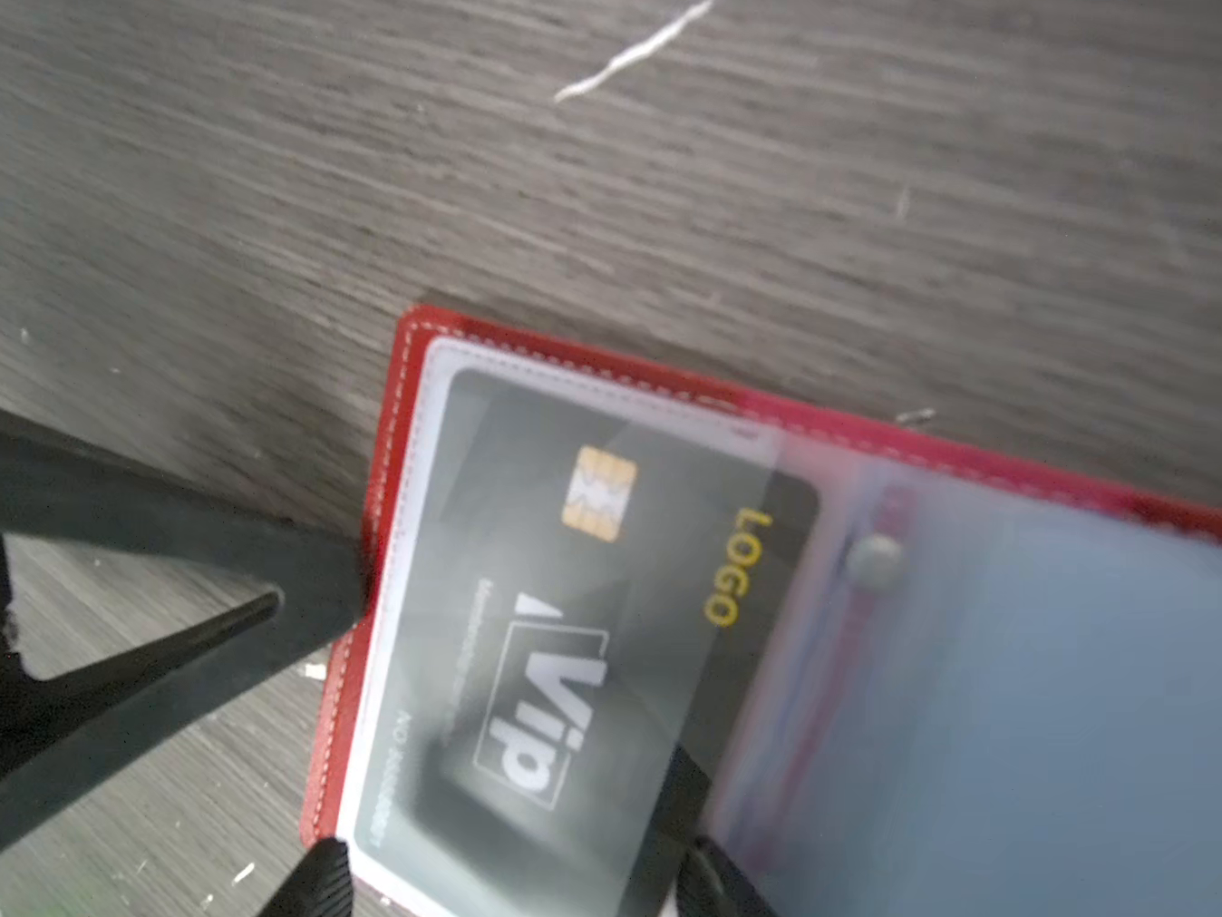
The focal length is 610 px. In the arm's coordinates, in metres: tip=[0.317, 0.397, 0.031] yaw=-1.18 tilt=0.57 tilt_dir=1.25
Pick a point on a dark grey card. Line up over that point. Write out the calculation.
Dark grey card: pixel (588, 647)
Where the gripper would land: (539, 864)
Error right in the picture ≈ 0.008 m
Error up in the picture ≈ 0.033 m
Picture right, in the arm's axes = (cos(yaw), sin(yaw)) = (cos(-1.18), sin(-1.18)) = (0.381, -0.925)
Picture up, in the arm's axes = (-sin(yaw), cos(yaw)) = (0.925, 0.381)
Move = error right · picture right + error up · picture up = 0.008 · (0.381, -0.925) + 0.033 · (0.925, 0.381) = (0.034, 0.005) m
New position = tip + move = (0.317, 0.397) + (0.034, 0.005) = (0.351, 0.402) m
Length of the move = √(0.034² + 0.005²) = 0.034 m
Already lined up (within 0.02 m)? 0.034 ≥ 0.02, so no
